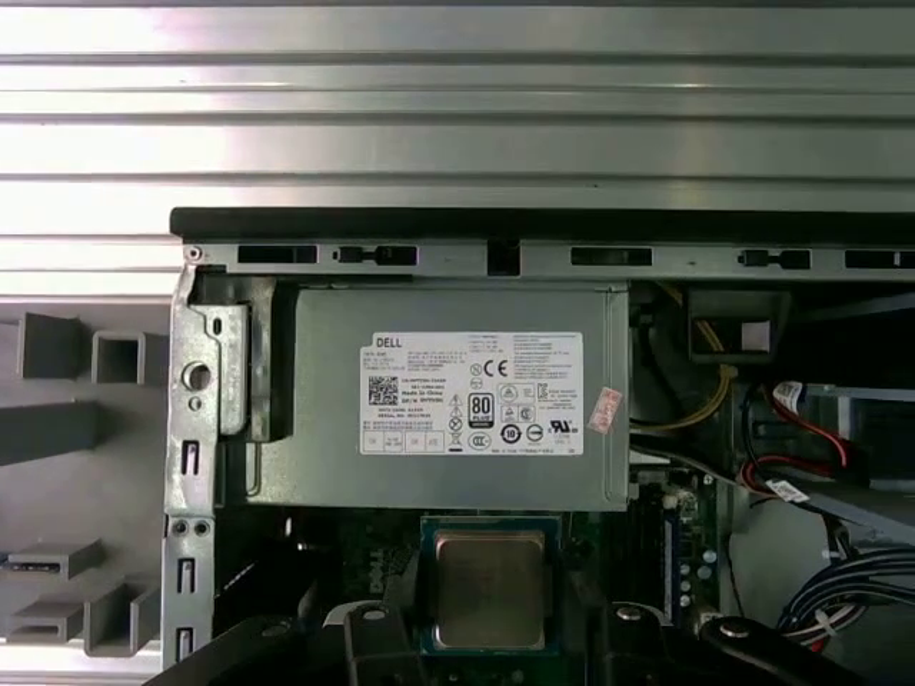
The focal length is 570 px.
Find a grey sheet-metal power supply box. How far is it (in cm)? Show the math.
Pixel: (443, 396)
Opposite edges: (438, 506), (440, 286)
Size in pixels = sqrt((440 - 438)^2 + (506 - 286)^2) = 220 px
Actual size: about 7.7 cm
Distance from the camera = focal length * actual size / size in pixels = 570 * 7.7 / 220 = 19.9 cm
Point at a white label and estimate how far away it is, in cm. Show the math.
Pixel: (481, 392)
Opposite edges: (360, 393), (582, 393)
Size in pixels = 582 - 360 = 222 px
Actual size: about 7.7 cm
Distance from the camera = focal length * actual size / size in pixels = 570 * 7.7 / 222 = 19.8 cm
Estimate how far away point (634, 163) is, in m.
0.359
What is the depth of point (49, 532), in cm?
35.0
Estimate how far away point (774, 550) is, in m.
0.343
